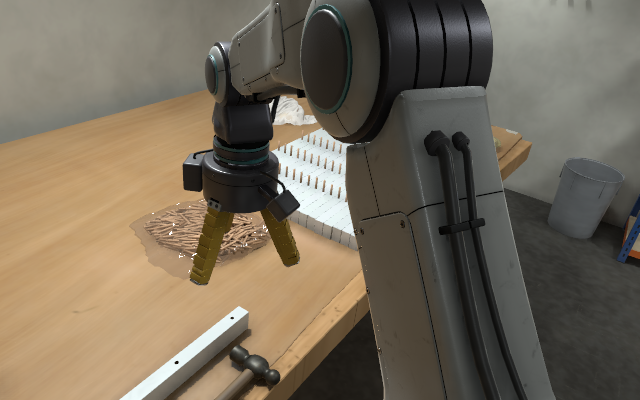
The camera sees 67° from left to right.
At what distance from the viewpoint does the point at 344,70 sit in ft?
0.78

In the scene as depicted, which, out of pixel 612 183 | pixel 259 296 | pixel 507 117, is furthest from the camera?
pixel 507 117

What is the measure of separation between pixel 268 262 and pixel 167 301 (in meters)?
0.24

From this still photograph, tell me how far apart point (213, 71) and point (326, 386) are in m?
1.53

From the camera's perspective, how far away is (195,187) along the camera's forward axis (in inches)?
22.12

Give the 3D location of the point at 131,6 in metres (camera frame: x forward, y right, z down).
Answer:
(1.754, -0.688, -0.706)

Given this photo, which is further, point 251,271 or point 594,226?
point 594,226

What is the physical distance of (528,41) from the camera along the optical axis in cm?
294.3

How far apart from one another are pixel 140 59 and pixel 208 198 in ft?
5.03

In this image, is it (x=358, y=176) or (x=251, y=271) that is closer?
(x=358, y=176)

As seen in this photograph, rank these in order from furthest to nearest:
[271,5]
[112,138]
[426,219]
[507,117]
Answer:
[507,117] > [112,138] > [271,5] > [426,219]

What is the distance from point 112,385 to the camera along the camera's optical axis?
2.512ft

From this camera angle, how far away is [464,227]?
0.23 meters

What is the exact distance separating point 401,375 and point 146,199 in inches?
44.00

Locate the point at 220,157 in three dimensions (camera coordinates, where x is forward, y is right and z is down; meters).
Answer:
(0.530, -0.110, -0.047)

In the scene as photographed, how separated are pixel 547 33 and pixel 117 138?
99.72 inches

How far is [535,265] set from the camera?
101.47 inches

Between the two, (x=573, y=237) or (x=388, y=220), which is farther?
(x=573, y=237)

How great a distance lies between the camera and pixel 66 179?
1304 millimetres

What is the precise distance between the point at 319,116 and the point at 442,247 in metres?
0.10

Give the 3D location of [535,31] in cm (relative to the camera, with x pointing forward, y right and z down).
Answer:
(290.2, 130.1, -101.8)

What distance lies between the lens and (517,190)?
3.32 m

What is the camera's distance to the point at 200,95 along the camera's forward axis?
2.00 m
